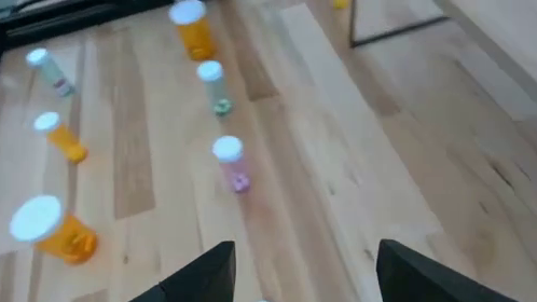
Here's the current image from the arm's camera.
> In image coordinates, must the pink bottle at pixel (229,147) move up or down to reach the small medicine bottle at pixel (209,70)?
Up
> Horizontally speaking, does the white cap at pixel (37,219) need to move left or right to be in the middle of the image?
Right
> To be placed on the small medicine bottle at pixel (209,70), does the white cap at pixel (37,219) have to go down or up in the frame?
Up
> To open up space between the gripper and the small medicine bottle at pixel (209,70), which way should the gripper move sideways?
Right
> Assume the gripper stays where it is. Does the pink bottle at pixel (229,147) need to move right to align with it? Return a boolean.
True
